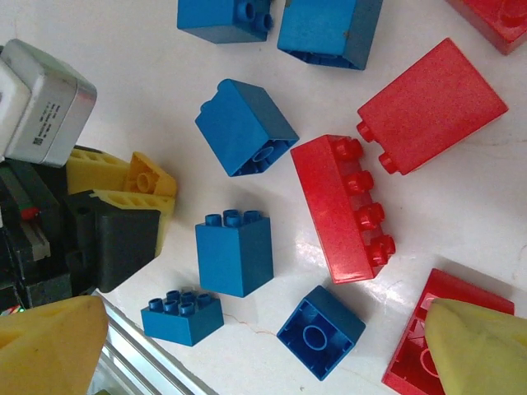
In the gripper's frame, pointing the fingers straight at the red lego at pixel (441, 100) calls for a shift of 6 cm to the right and 5 cm up.
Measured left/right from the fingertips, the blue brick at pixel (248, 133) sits 1 cm to the left.
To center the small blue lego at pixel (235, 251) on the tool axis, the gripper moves 2 cm to the left and 3 cm down.
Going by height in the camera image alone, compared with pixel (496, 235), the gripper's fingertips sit lower.
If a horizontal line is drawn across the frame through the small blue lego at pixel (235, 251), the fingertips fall below it.
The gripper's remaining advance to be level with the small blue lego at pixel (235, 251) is 7 cm.
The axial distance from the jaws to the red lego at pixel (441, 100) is 5 cm.
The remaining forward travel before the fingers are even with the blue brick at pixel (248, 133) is 9 cm.
